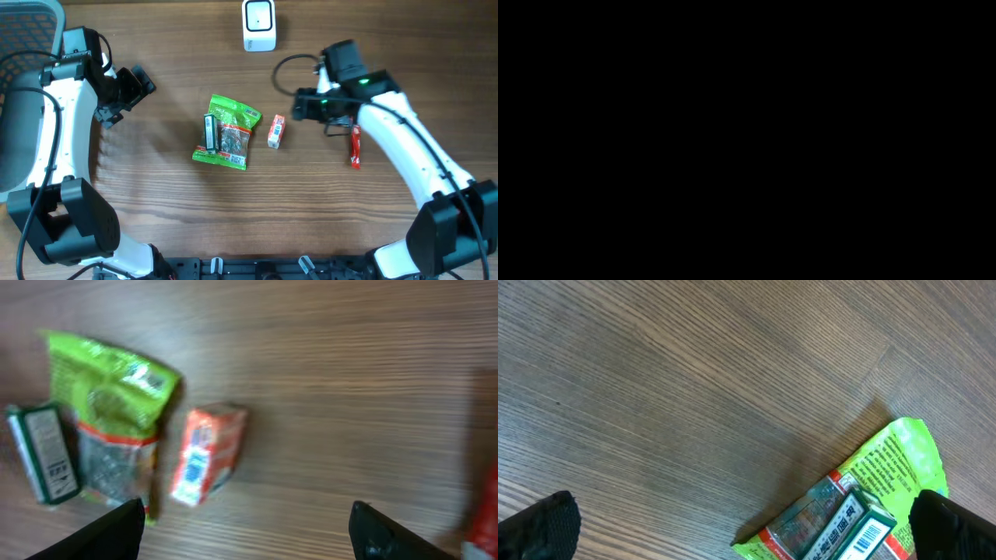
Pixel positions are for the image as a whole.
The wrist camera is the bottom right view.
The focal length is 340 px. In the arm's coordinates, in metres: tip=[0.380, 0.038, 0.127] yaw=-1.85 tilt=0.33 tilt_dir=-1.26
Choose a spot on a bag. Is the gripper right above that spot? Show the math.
Bag: pixel (896, 463)
Where the gripper would land: (688, 384)
Error right in the picture ≈ 0.162 m
Error up in the picture ≈ -0.070 m
Picture right, in the arm's axes = (cos(yaw), sin(yaw)) = (cos(-1.85), sin(-1.85)) = (-0.276, -0.961)
Picture up, in the arm's axes = (-sin(yaw), cos(yaw)) = (0.961, -0.276)
Move = error right × picture right + error up × picture up = 0.162 × (-0.276, -0.961) + (-0.070) × (0.961, -0.276) = (-0.112, -0.136) m
Target = tip + move = (0.380, 0.038) + (-0.112, -0.136) = (0.268, -0.098) m
Distance to move = √((-0.112)² + (-0.136)²) = 0.176 m
Lined up (within 0.02 m)? 0.176 ≥ 0.02, so no
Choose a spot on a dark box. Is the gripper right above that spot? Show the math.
Dark box: pixel (854, 529)
Where the gripper would land: (688, 384)
Error right in the picture ≈ 0.106 m
Error up in the picture ≈ -0.098 m
Picture right, in the arm's axes = (cos(yaw), sin(yaw)) = (cos(-1.85), sin(-1.85)) = (-0.276, -0.961)
Picture up, in the arm's axes = (-sin(yaw), cos(yaw)) = (0.961, -0.276)
Move = error right × picture right + error up × picture up = 0.106 × (-0.276, -0.961) + (-0.098) × (0.961, -0.276) = (-0.123, -0.075) m
Target = tip + move = (0.380, 0.038) + (-0.123, -0.075) = (0.257, -0.037) m
Distance to move = √((-0.123)² + (-0.075)²) = 0.144 m
Lined up (within 0.02 m)? 0.144 ≥ 0.02, so no
